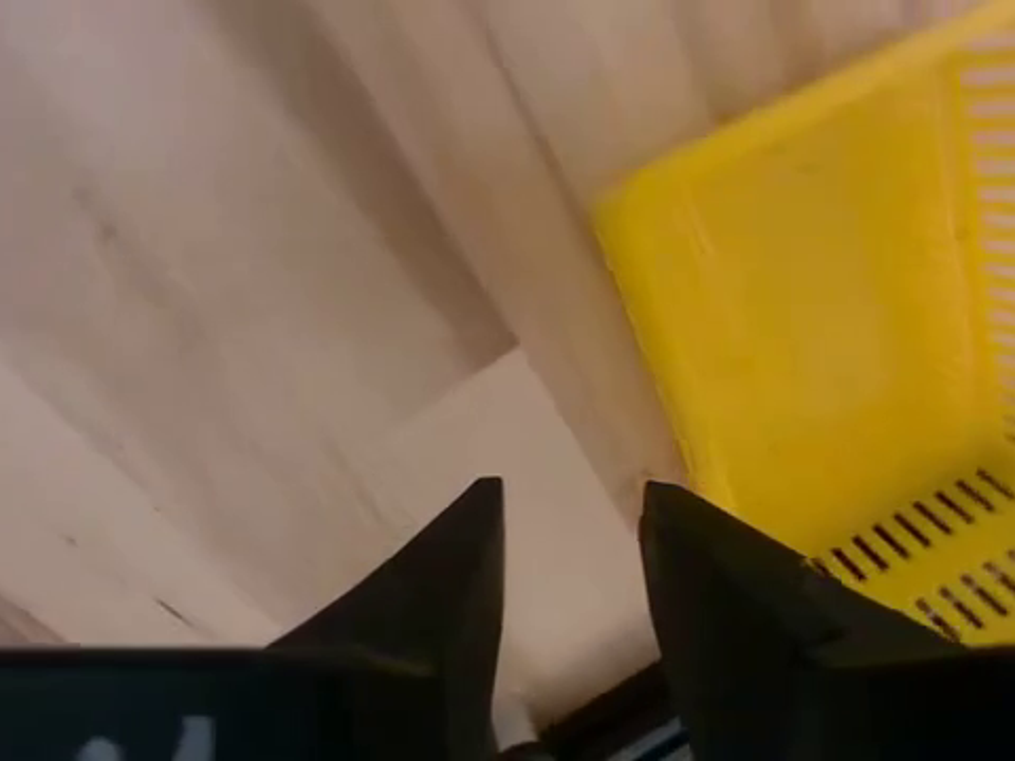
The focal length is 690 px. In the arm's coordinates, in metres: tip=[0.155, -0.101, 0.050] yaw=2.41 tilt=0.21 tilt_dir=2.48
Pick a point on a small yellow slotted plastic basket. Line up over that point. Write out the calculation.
Small yellow slotted plastic basket: at (901, 362)
Spot straight below the gripper: (500, 365)
Error right in the image ≈ 0.112 m
Error up in the image ≈ -0.003 m
Image right, in the arm's axes = (cos(yaw), sin(yaw)) = (cos(2.41), sin(2.41)) = (-0.744, 0.668)
Image up, in the arm's axes = (-sin(yaw), cos(yaw)) = (-0.668, -0.744)
Move = error right × image right + error up × image up = 0.112 × (-0.744, 0.668) + (-0.003) × (-0.668, -0.744) = (-0.081, 0.077) m
New position = tip + move = (0.155, -0.101) + (-0.081, 0.077) = (0.074, -0.024) m
Length of the move = √((-0.081)² + 0.077²) = 0.112 m
Lined up already (within 0.02 m)? 0.112 ≥ 0.02, so no
